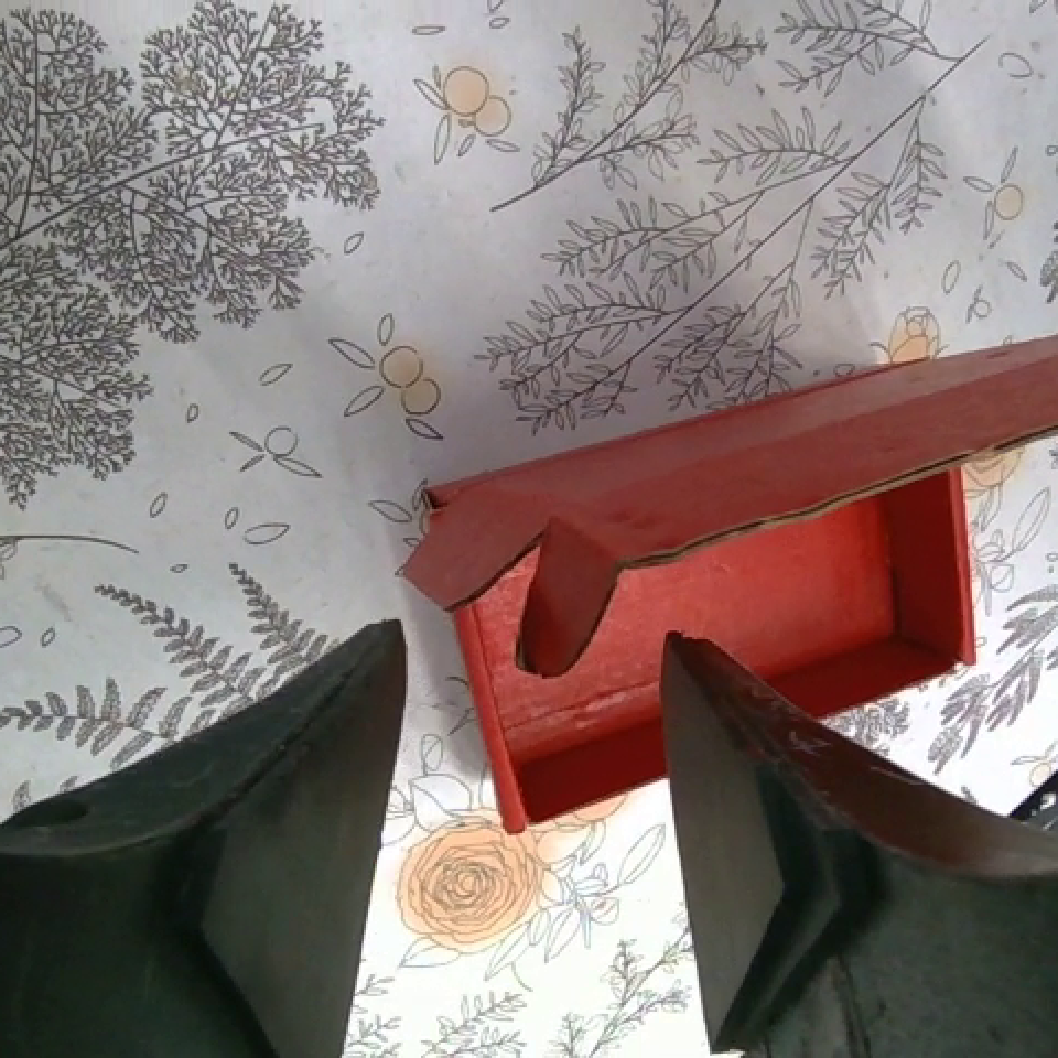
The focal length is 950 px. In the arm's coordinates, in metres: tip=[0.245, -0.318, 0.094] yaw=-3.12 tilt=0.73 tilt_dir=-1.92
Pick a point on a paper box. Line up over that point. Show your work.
Paper box: at (825, 585)
Spot straight below the gripper: (424, 553)
Offset right in the picture ≈ 0.109 m
Offset up in the picture ≈ -0.014 m
Picture right, in the arm's axes = (cos(yaw), sin(yaw)) = (cos(-3.12), sin(-3.12)) = (-1.000, -0.022)
Picture up, in the arm's axes = (-sin(yaw), cos(yaw)) = (0.022, -1.000)
Move = offset right · picture right + offset up · picture up = 0.109 · (-1.000, -0.022) + (-0.014) · (0.022, -1.000) = (-0.109, 0.012) m
Target = tip + move = (0.245, -0.318) + (-0.109, 0.012) = (0.136, -0.306) m
Distance to move = √((-0.109)² + 0.012²) = 0.110 m
Lined up already (within 0.02 m)? 0.110 ≥ 0.02, so no
